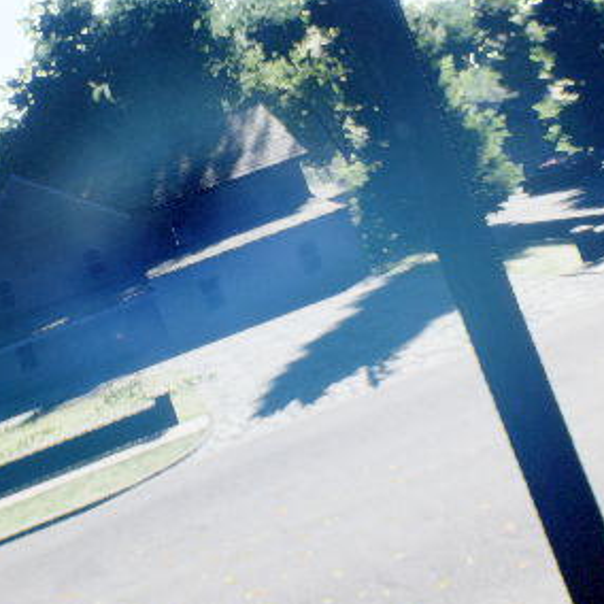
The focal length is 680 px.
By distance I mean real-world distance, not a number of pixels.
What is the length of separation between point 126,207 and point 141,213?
1269 mm

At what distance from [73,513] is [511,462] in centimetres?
822

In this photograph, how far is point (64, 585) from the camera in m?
10.3

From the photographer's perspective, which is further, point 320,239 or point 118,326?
point 118,326

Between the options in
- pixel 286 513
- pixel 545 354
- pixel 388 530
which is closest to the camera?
pixel 388 530

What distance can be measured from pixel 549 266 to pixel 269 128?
2295 cm

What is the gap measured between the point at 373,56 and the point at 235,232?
109 feet

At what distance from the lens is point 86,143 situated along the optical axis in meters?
48.6

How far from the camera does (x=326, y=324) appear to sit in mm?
24530

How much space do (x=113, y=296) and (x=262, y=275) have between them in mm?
7292

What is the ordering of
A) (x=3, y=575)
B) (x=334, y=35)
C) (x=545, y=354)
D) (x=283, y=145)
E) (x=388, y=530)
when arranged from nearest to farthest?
(x=388, y=530), (x=3, y=575), (x=545, y=354), (x=334, y=35), (x=283, y=145)

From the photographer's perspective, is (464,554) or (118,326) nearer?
(464,554)

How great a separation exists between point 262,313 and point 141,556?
2268 centimetres

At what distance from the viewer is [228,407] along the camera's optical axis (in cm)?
1760

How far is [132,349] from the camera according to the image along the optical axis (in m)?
36.4

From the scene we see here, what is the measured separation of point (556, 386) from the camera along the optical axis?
39.2 feet

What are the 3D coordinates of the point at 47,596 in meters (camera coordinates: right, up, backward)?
(-3.78, -4.27, -10.13)

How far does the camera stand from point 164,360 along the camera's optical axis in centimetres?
2928

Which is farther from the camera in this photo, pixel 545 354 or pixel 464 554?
pixel 545 354

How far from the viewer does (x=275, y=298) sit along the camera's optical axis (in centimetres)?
3302

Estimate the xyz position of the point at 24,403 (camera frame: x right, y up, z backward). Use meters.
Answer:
(-13.23, -4.76, -31.36)

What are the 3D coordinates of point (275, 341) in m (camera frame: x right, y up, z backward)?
(-1.11, -1.28, -24.67)

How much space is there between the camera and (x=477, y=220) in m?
2.80
